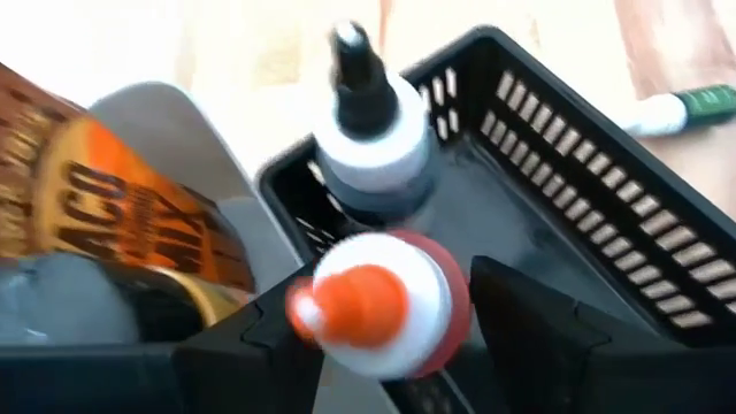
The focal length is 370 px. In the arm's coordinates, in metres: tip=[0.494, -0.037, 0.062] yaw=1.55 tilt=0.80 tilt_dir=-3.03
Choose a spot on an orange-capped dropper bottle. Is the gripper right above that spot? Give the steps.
Orange-capped dropper bottle: at (380, 308)
Where the gripper would land: (412, 311)
Error right in the picture ≈ -0.003 m
Error up in the picture ≈ -0.018 m
Picture right, in the arm's axes = (cos(yaw), sin(yaw)) = (cos(1.55), sin(1.55)) = (0.021, 1.000)
Picture up, in the arm's axes = (-sin(yaw), cos(yaw)) = (-1.000, 0.021)
Move = error right × picture right + error up × picture up = -0.003 × (0.021, 1.000) + (-0.018) × (-1.000, 0.021) = (0.018, -0.003) m
Goal = tip + move = (0.494, -0.037) + (0.018, -0.003) = (0.512, -0.040) m
Length of the move = √(0.018² + (-0.003)²) = 0.018 m
Lined up (within 0.02 m)? 0.018 < 0.02, so yes
